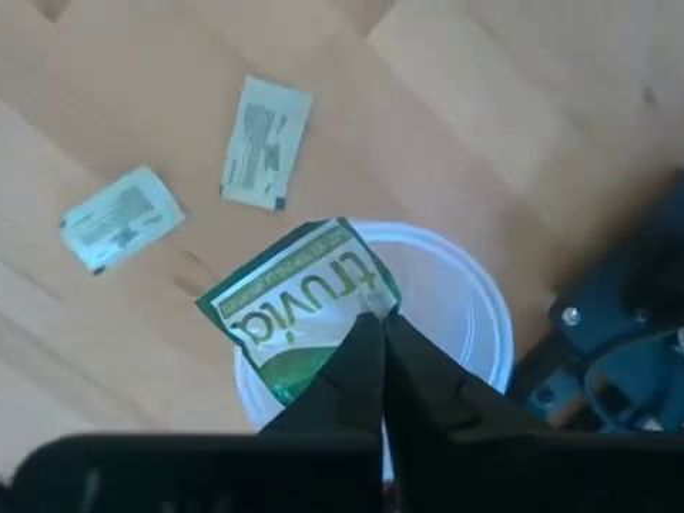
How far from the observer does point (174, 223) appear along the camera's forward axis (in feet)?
0.80

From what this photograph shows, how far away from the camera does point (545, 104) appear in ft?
0.79

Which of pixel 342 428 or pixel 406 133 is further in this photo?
pixel 406 133

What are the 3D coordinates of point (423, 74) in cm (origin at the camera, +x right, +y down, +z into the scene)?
(4.1, -9.1, 23.2)

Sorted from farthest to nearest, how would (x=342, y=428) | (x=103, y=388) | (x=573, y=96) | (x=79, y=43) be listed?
(x=103, y=388), (x=573, y=96), (x=79, y=43), (x=342, y=428)

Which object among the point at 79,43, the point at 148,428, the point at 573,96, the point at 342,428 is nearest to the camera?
the point at 148,428

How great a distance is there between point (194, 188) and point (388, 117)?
106 mm

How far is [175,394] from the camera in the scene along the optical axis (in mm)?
271

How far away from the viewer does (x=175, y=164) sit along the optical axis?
0.776ft

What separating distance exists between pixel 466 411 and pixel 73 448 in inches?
1.80

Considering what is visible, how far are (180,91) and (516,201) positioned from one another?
7.23 inches

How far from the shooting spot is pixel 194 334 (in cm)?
26.2

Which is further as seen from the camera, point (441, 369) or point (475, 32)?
point (475, 32)

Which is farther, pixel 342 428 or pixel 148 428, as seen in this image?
pixel 342 428

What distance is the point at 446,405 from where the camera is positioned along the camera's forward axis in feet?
0.21

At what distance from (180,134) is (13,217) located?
9.9 centimetres

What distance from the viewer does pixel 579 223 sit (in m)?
0.26

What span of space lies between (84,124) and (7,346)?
0.14m

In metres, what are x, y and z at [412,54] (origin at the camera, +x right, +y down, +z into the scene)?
(0.035, -0.100, 0.230)

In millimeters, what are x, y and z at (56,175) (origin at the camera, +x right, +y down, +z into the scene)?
(-147, -41, 234)

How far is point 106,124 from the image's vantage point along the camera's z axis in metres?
0.23

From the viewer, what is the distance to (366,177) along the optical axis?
0.803 ft

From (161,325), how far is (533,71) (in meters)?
0.24
